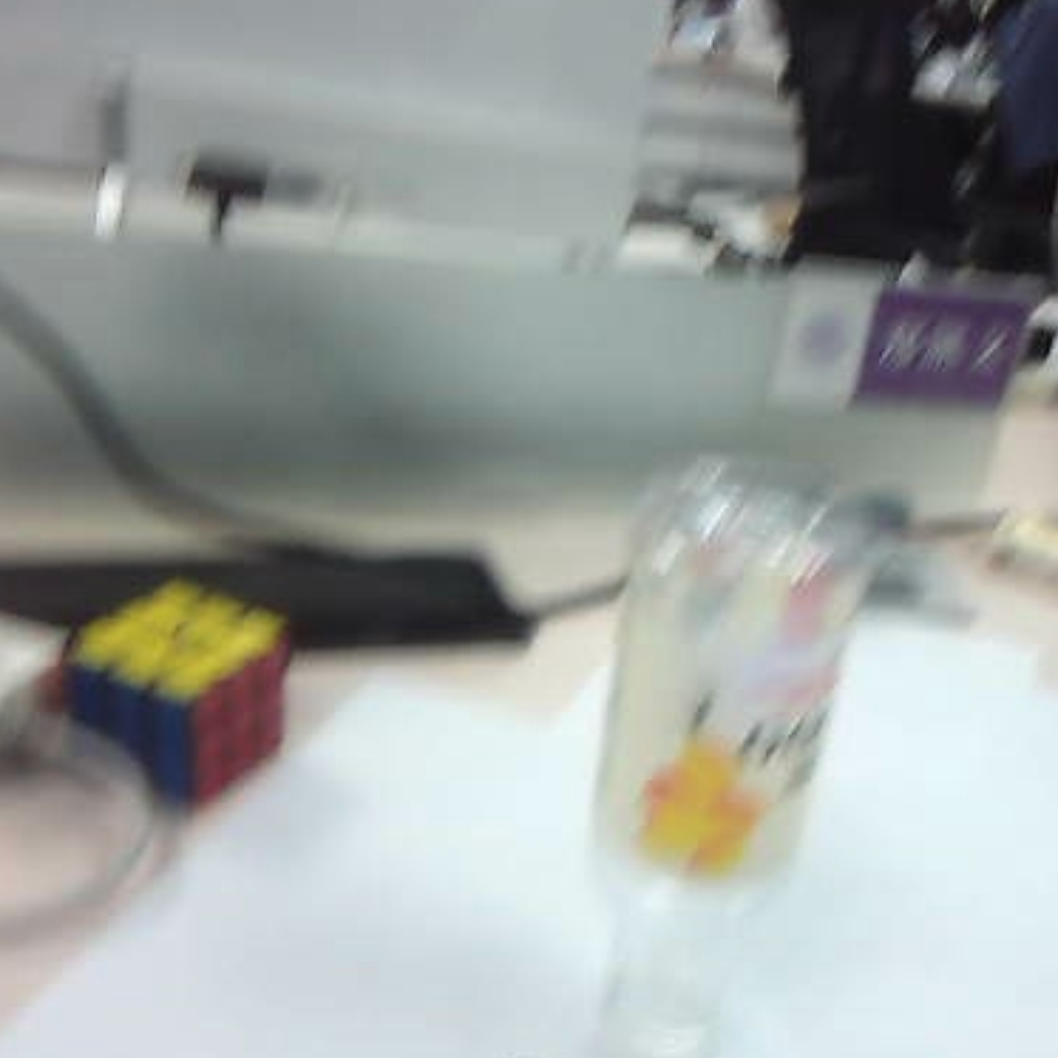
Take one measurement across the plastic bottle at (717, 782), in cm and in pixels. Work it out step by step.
True size ≈ 5.9 cm
Edges: (603, 750), (805, 807)
Size in the image = √((805 − 603)² + (807 − 750)²) = 210 px
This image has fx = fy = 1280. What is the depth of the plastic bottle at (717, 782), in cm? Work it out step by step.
Depth = focal length × true size ÷ size in the image = 1280 × 5.9 ÷ 210 = 36.0 cm
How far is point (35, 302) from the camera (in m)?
0.623
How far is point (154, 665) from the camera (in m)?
0.480
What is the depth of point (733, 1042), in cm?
43.6
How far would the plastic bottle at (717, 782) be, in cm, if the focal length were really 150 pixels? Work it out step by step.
Depth = focal length × true size ÷ size in the image = 150 × 5.9 ÷ 210 = 4.2 cm
